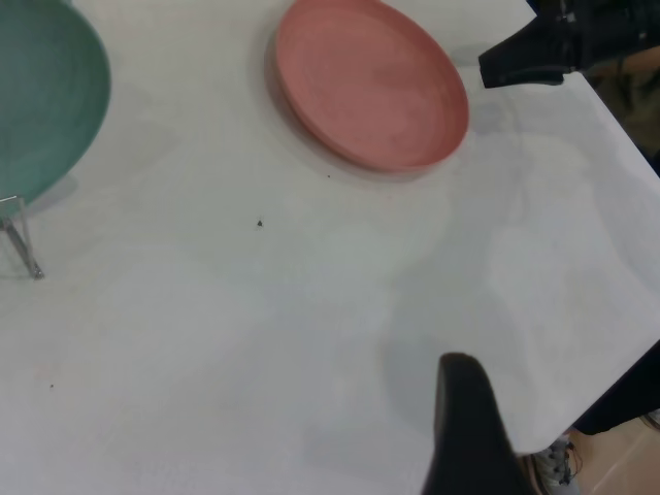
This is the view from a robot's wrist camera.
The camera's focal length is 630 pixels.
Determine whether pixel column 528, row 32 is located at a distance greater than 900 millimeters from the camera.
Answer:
nope
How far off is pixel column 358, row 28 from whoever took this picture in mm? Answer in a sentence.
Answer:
From the lens, pixel column 358, row 28 is about 606 millimeters away.
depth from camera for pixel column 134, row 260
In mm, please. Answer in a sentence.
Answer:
Pixel column 134, row 260 has a depth from the camera of 418 millimeters.
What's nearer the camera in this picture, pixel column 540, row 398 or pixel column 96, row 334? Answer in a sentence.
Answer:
Weighing pixel column 540, row 398 against pixel column 96, row 334 for camera distance, the nearer is pixel column 96, row 334.
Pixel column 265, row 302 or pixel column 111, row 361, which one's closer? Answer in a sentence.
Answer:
Between pixel column 111, row 361 and pixel column 265, row 302, the lens is nearest to pixel column 111, row 361.
